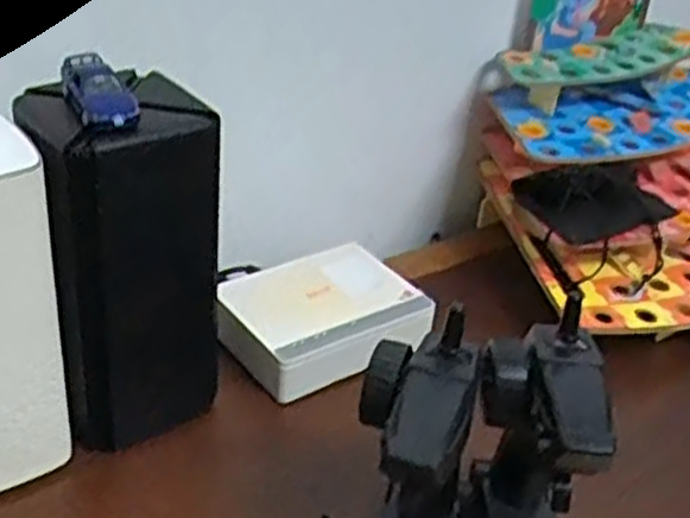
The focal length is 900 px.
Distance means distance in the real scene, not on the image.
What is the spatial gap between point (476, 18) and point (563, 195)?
7.89 inches

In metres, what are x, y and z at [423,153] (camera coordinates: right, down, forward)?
(0.077, -0.103, 0.882)

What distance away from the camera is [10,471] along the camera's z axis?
1.739 ft

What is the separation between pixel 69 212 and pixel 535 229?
16.14 inches

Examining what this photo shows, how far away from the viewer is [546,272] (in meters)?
0.735

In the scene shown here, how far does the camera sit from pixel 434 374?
1.399ft

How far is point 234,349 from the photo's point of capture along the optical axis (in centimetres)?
65.7

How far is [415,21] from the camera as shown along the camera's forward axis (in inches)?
33.73

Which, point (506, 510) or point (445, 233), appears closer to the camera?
point (506, 510)

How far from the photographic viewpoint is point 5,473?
52.9 centimetres

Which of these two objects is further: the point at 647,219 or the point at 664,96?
the point at 664,96

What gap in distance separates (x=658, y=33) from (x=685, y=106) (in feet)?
0.297

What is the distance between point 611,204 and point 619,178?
2.3cm

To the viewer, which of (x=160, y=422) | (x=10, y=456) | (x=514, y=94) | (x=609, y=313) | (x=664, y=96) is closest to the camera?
(x=10, y=456)

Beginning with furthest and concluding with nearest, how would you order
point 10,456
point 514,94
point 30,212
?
point 514,94 → point 10,456 → point 30,212

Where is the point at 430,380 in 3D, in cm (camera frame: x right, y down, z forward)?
(4.0, 5.7, 42.2)

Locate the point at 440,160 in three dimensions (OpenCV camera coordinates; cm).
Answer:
(9.3, -9.6, 88.2)

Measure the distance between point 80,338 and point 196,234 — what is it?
0.092 metres

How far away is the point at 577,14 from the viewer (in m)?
0.893

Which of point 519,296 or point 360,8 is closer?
point 519,296

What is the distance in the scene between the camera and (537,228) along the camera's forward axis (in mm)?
748

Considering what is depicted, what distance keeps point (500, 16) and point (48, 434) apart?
0.544 metres

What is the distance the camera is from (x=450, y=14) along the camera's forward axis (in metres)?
0.839
